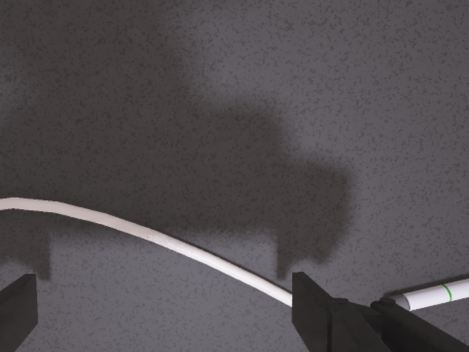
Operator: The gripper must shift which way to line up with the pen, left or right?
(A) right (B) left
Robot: A
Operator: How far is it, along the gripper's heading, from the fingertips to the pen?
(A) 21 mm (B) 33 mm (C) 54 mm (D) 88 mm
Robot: A
